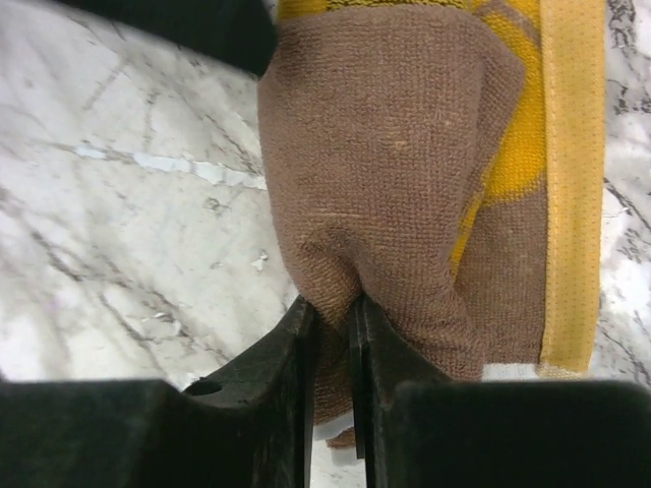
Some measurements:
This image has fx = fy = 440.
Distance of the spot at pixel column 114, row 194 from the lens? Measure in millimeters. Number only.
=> 193
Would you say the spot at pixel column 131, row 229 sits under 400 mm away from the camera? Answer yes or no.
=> Yes.
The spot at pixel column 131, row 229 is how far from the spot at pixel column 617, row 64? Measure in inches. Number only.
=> 8
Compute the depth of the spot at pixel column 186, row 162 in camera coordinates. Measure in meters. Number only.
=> 0.18
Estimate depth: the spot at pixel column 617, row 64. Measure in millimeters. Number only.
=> 138
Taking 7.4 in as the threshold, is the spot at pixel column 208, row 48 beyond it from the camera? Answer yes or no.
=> No.
